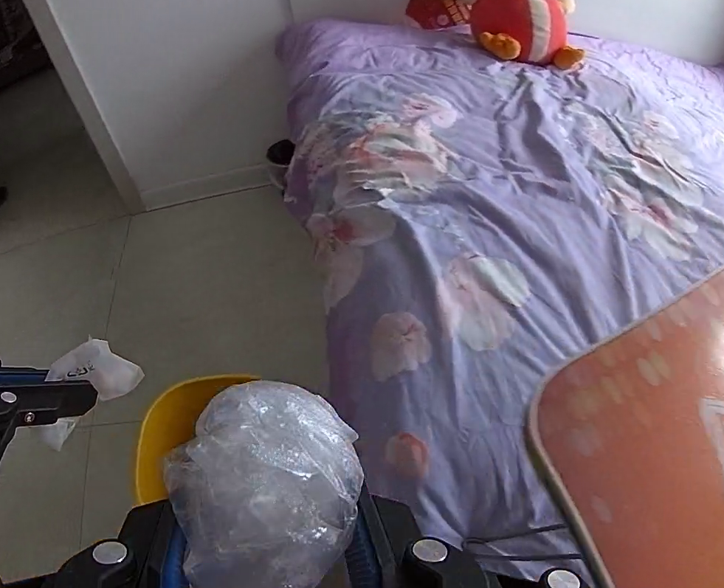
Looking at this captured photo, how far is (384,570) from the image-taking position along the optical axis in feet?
0.23

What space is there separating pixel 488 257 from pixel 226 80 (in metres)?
0.97

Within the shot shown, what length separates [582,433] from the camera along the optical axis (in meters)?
0.15

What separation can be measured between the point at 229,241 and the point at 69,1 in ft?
2.81

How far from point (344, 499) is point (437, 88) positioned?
848 millimetres

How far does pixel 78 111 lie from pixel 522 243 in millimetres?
1219

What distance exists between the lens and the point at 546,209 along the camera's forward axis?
0.62 metres

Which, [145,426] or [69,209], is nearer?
[145,426]

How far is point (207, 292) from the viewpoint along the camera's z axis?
1171 millimetres

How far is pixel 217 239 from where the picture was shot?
1302 millimetres

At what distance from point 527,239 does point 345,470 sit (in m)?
0.54

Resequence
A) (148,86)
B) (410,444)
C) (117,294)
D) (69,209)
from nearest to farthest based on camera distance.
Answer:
(410,444), (148,86), (117,294), (69,209)

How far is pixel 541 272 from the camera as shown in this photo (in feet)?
1.77

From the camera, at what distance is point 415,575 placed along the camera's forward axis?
0.227 feet

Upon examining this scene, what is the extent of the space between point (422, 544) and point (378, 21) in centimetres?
127.7

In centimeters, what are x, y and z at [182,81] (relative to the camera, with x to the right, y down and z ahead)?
(-46.8, -61.5, 110.7)

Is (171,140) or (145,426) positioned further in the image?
(171,140)

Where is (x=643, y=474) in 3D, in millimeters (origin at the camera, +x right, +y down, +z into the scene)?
(113, 63, 142)

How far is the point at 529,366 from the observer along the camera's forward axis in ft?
1.47

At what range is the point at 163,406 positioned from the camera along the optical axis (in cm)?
55.8

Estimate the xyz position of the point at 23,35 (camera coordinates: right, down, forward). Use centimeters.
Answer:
(-299.2, -267.5, 292.0)

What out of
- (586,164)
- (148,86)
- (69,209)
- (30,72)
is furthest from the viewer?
(30,72)

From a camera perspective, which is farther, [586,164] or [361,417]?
[586,164]
